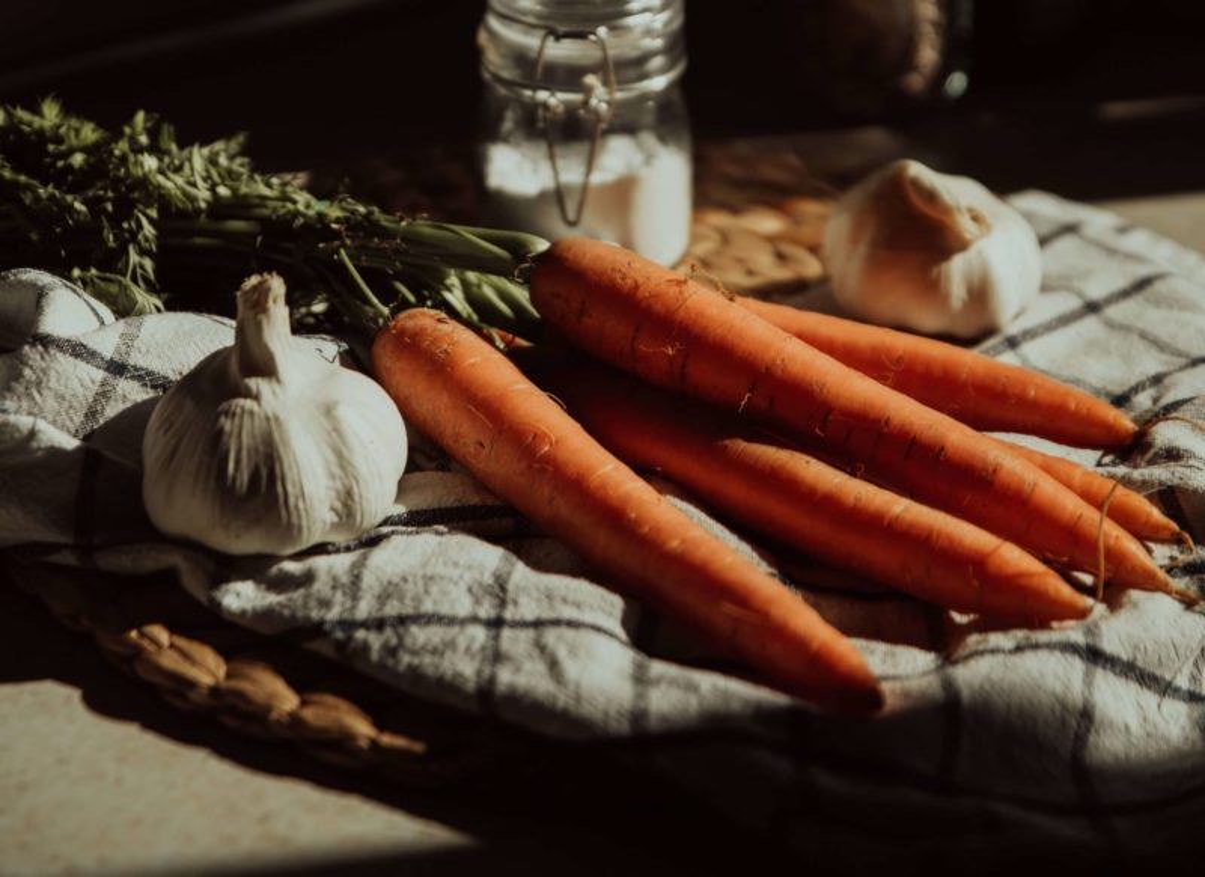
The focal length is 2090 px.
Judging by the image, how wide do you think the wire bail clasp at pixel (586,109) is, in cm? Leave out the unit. 2.0
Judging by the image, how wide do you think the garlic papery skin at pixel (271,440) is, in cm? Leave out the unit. 5.7
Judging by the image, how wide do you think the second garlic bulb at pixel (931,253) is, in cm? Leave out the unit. 6.0
